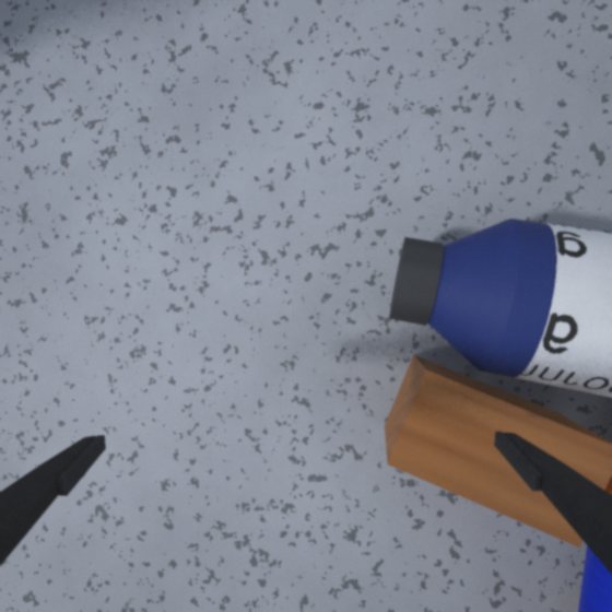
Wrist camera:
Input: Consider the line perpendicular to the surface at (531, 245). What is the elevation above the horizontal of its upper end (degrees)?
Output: 54 deg
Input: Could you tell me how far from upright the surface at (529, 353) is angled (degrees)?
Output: 51 deg
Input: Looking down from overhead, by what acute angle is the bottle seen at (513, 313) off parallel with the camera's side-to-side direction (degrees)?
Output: 11 deg
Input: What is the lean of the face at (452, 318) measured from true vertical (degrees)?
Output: 42 deg
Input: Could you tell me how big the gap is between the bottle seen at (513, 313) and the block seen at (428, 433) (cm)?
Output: 0.5 centimetres
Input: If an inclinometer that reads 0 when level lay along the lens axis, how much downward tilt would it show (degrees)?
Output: 82 deg
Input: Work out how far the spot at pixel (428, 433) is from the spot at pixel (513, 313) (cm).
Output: 4.5 centimetres
